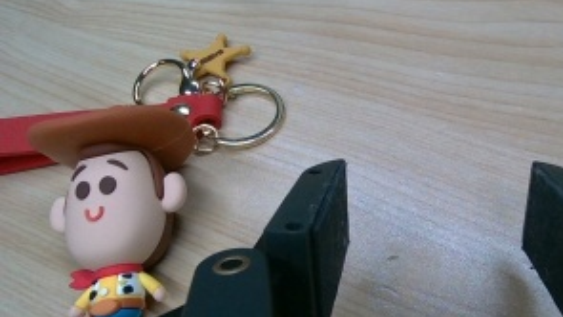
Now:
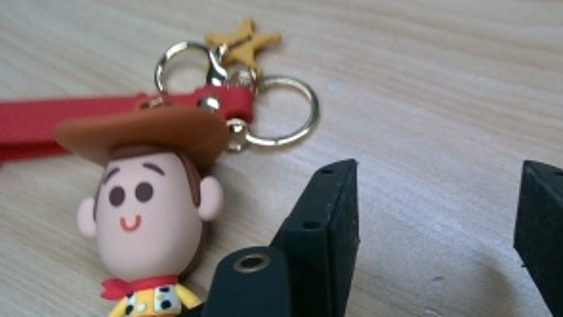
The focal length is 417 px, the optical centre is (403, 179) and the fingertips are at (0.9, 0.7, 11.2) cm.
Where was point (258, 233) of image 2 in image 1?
[224, 226]
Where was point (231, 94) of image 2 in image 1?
[201, 102]
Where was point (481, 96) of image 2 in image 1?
[439, 89]
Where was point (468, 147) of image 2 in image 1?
[425, 137]
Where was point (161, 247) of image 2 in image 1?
[124, 235]
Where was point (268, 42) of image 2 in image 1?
[237, 55]
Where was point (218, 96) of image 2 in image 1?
[189, 104]
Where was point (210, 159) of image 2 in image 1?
[180, 161]
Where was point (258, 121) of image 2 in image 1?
[227, 125]
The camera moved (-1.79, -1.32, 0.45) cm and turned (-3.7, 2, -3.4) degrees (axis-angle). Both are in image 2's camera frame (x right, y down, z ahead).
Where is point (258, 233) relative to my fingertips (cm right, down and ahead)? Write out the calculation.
Same point in image 1: (224, 226)
Lens distortion: small
Without the rotation = (224, 226) rotated by (3.7, -2, 3.4) degrees = (206, 188)
Shift in x = 206 - 258 = -52 px
Pixels from centre = 206 - 403 = -197 px
Depth = (focal length × move right - pixels from centre × move ahead) / shift = (417 × (-1.79) - (-197) × 0.45) / (-52) = (-746.43 - (-88.65)) / (-52) = -657.78 / (-52) = 12.6 cm
Right of the camera = (x - centre x) × depth / focal length = (258 - 403) × 12.6 / 417 = -4.4 cm
Down from the camera = (y - centre y) × depth / focal length = (233 - 179) × 12.6 / 417 = 1.6 cm
Offset = (right, down, depth) - fingertips = (-4.4, 1.6, 12.6) - (0.9, 0.7, 11.2) = (-5.3, 0.9, 1.4) cm
Between the fingers? no
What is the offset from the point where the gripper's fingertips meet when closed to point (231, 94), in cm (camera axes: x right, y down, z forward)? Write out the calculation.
Same point in image 1: (201, 102)
Lens distortion: small
Without the rotation = (201, 102) rotated by (3.7, -2, 3.4) degrees = (185, 59)
Shift in x = 185 - 231 = -46 px
Pixels from centre = 185 - 403 = -218 px
Depth = (focal length × move right - pixels from centre × move ahead) / shift = (417 × (-1.79) - (-218) × 0.45) / (-46) = (-746.43 - (-98.1)) / (-46) = -648.33 / (-46) = 14.1 cm
Right of the camera = (x - centre x) × depth / focal length = (231 - 403) × 14.1 / 417 = -5.8 cm
Down from the camera = (y - centre y) × depth / focal length = (94 - 179) × 14.1 / 417 = -2.9 cm
Offset = (right, down, depth) - fingertips = (-5.8, -2.9, 14.1) - (0.9, 0.7, 11.2) = (-6.7, -3.6, 2.9) cm
Between the fingers? no
